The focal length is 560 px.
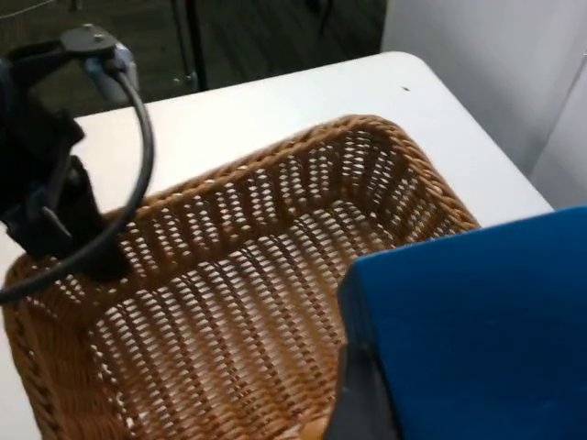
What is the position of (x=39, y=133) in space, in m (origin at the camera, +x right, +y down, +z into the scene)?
(-0.129, -0.053, 0.289)

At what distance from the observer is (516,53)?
2.281ft

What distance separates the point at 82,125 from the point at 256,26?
1.496 metres

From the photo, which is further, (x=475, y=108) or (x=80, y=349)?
(x=475, y=108)

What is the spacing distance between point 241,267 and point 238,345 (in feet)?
0.247

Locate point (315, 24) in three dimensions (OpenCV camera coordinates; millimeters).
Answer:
(82, -775, 2057)

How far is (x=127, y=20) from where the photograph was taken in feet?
6.579

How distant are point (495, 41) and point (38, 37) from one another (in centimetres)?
169.3

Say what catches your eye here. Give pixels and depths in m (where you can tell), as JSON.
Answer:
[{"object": "basket", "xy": [238, 303], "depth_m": 0.479}, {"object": "blue cube", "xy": [468, 330]}]

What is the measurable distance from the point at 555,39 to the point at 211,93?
0.412m

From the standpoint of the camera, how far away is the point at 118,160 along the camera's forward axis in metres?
0.649

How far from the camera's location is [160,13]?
2.043 metres

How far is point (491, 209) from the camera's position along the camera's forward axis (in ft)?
2.088

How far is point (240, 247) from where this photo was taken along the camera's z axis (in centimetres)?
51.0

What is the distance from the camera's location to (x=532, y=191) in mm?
657

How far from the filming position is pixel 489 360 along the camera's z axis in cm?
11.5

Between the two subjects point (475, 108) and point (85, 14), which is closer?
point (475, 108)

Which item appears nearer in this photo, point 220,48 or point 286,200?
point 286,200
